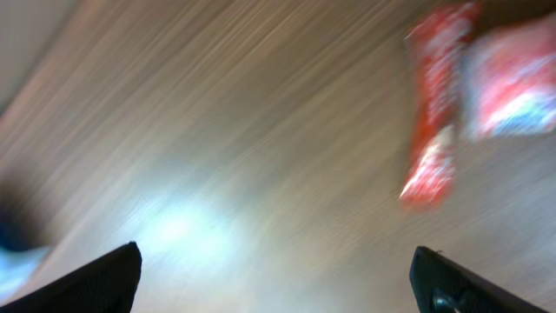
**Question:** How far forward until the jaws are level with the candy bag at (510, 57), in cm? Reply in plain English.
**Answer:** In the gripper's forward direction, the gap from the tips to the candy bag at (510, 57) measures 14.6 centimetres.

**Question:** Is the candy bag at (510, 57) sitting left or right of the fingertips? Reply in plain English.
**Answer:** To reach the candy bag at (510, 57), the hand has to go right.

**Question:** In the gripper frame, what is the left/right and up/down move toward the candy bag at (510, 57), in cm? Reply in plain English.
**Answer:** The sideways and vertical offset from the gripper's axis to the candy bag at (510, 57) is 17.2 centimetres right and 5.1 centimetres up.

